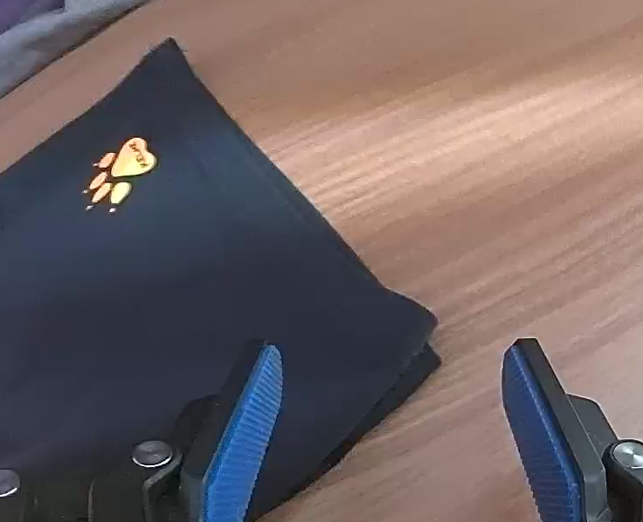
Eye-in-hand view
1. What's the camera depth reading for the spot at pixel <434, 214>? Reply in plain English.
The depth of the spot at pixel <434, 214> is 7.5 inches.
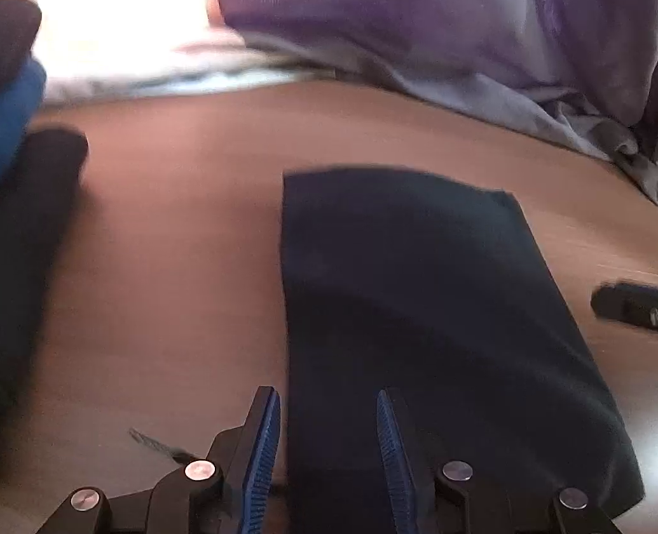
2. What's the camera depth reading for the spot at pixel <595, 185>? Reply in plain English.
The depth of the spot at pixel <595, 185> is 14.5 inches.
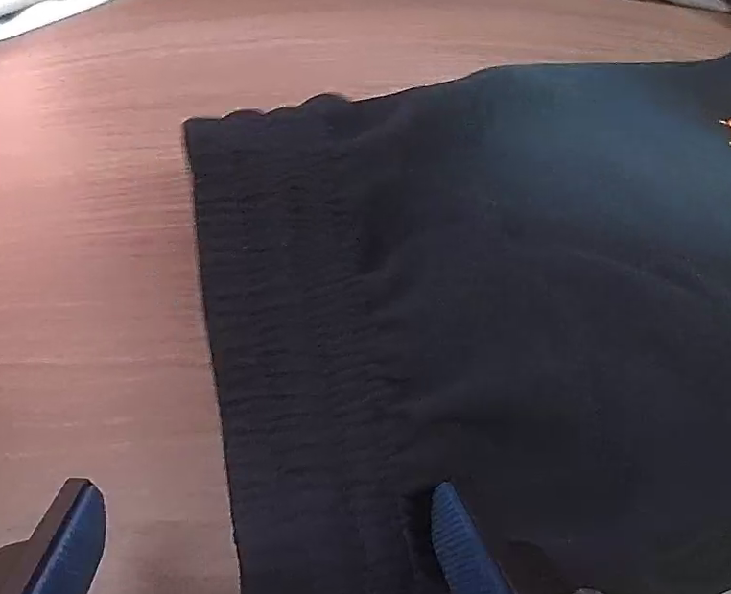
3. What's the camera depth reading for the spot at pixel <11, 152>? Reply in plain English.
The depth of the spot at pixel <11, 152> is 8.7 inches.
